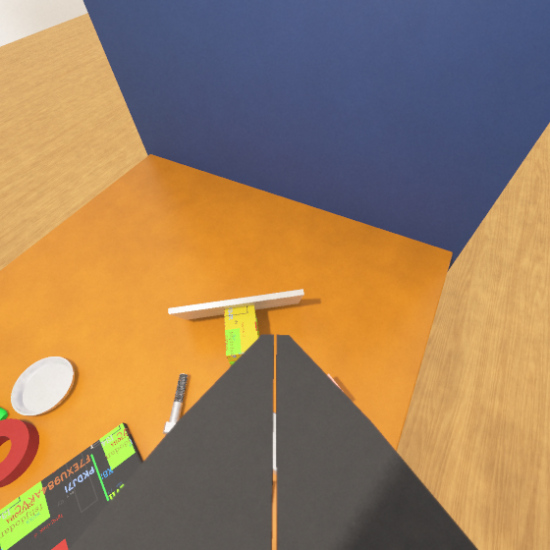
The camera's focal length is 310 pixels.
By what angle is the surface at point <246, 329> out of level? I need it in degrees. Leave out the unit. 0
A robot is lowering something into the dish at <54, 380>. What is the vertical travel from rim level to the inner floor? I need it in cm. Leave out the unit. 1.1
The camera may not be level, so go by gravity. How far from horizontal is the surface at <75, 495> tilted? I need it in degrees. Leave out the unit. 0
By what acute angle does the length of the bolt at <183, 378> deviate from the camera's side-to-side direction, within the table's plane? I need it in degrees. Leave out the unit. 88
